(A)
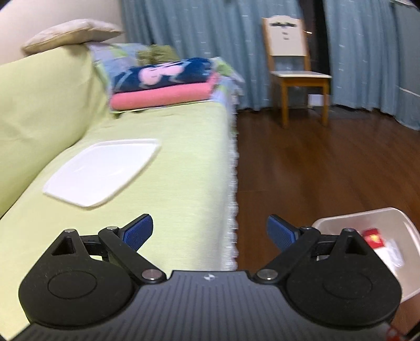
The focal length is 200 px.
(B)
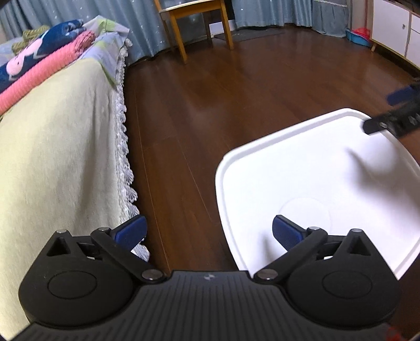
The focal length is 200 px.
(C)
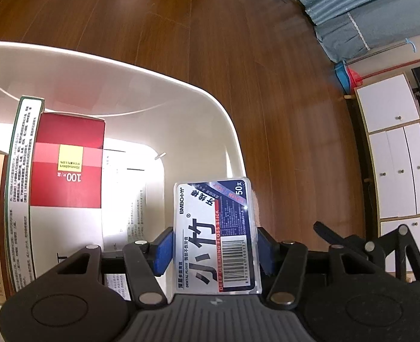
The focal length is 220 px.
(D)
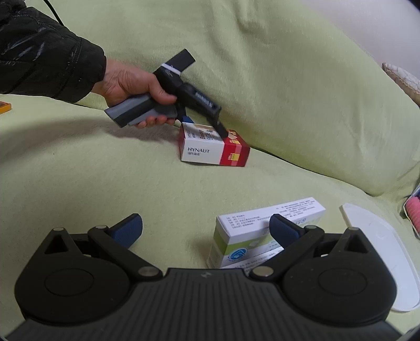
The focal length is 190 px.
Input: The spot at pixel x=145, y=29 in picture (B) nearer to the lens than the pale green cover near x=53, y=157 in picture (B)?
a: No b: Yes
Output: a
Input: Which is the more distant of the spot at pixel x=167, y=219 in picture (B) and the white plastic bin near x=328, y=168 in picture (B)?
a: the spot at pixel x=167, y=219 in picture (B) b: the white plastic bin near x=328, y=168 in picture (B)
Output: a
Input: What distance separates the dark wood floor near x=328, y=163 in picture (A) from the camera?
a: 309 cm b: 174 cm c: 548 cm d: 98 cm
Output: d
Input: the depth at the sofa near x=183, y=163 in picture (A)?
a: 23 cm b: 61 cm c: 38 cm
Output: c
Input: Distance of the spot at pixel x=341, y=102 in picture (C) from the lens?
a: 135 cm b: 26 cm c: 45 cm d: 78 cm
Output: a
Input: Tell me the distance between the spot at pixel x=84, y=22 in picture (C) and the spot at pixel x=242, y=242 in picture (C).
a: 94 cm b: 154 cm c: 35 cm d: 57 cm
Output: d
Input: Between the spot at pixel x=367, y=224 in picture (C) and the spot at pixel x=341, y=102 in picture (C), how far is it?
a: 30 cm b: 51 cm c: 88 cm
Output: c
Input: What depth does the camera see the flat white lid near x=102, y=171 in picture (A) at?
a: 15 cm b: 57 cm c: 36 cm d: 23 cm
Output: c
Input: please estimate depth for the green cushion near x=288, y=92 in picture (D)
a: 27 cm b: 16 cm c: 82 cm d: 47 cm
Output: d
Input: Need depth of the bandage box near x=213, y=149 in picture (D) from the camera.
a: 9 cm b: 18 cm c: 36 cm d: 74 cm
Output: c
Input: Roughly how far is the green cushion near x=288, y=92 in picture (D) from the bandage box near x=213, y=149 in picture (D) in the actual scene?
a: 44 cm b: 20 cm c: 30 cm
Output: c
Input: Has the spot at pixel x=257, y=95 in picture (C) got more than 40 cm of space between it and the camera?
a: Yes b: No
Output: a
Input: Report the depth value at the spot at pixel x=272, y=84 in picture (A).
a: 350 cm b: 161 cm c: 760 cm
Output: b
